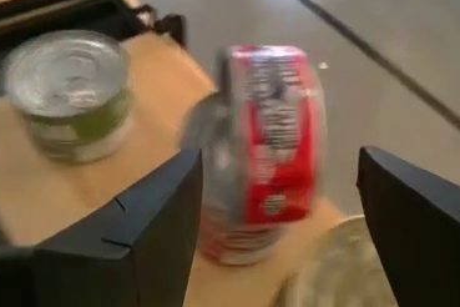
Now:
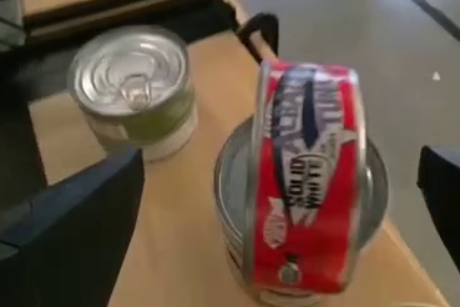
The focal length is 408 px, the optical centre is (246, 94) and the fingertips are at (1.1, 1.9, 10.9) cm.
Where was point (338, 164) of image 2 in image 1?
[303, 114]
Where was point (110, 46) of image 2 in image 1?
[44, 51]
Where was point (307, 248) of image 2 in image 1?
[288, 181]
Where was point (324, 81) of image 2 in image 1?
[281, 56]
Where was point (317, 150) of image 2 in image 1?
[287, 105]
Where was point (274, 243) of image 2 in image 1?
[265, 181]
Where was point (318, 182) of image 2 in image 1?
[291, 129]
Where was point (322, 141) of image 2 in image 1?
[289, 99]
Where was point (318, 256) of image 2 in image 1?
[295, 187]
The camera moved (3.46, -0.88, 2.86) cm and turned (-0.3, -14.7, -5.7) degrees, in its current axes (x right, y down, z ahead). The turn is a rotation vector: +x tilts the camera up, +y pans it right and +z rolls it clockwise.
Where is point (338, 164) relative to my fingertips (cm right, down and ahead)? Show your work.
In image 1: (303, 114)
Lens distortion: small
Without the rotation = (303, 114) rotated by (0.3, 14.7, 5.7) degrees = (414, 125)
Parallax in x = 414 - 338 = 76 px
Pixels from centre = 414 - 246 = 168 px
Depth = (focal length · move right - pixels from centre · move ahead) / parallax = (408 · 3.46 - 168 · 2.86) / 76 = (1411.68 - 480.48) / 76 = 931.2 / 76 = 12.3 cm
Right of the camera = (x - centre x) · depth / focal length = (338 - 246) · 12.3 / 408 = 2.8 cm
Down from the camera = (y - centre y) · depth / focal length = (164 - 94) · 12.3 / 408 = 2.1 cm
Offset = (right, down, depth) - fingertips = (2.8, 2.1, 12.3) - (1.1, 1.9, 10.9) = (1.7, 0.2, 1.4) cm
Between the fingers? maybe
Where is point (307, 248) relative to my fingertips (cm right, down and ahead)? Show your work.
In image 1: (288, 181)
Lens distortion: small
Without the rotation = (288, 181) rotated by (0.3, 14.7, 5.7) degrees = (389, 193)
Parallax in x = 389 - 307 = 82 px
Pixels from centre = 389 - 246 = 143 px
Depth = (focal length · move right - pixels from centre · move ahead) / parallax = (408 · 3.46 - 143 · 2.86) / 82 = (1411.68 - 408.98) / 82 = 1002.7 / 82 = 12.2 cm
Right of the camera = (x - centre x) · depth / focal length = (307 - 246) · 12.2 / 408 = 1.8 cm
Down from the camera = (y - centre y) · depth / focal length = (248 - 94) · 12.2 / 408 = 4.6 cm
Offset = (right, down, depth) - fingertips = (1.8, 4.6, 12.2) - (1.1, 1.9, 10.9) = (0.7, 2.7, 1.3) cm
Between the fingers? no
